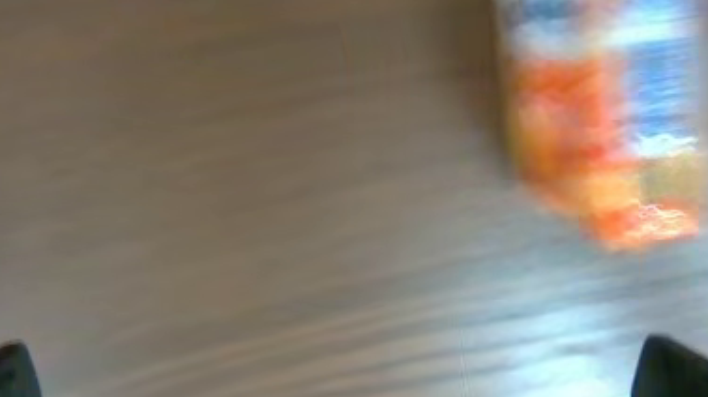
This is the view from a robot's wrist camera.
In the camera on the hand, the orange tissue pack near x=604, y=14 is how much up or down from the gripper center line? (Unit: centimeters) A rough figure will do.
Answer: up by 4
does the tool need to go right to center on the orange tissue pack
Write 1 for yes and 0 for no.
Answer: 1
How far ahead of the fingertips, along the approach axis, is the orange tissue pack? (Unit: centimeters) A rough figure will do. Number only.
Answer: 8
